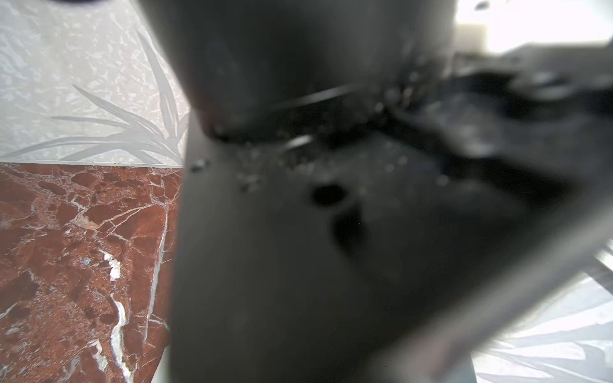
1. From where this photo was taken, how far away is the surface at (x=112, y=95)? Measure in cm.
about 42.0 cm
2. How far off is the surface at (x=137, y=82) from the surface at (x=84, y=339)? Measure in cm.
about 41.1 cm
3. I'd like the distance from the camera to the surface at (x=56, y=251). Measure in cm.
about 30.0 cm
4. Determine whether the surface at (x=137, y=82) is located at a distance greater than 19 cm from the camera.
yes
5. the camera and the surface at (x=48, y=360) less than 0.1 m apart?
no
